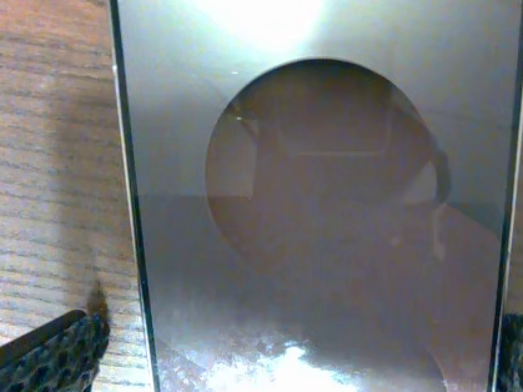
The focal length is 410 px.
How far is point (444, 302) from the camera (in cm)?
9.4
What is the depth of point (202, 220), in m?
0.089
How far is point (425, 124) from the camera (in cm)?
8.5
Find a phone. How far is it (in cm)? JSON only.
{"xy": [320, 83], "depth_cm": 8.3}
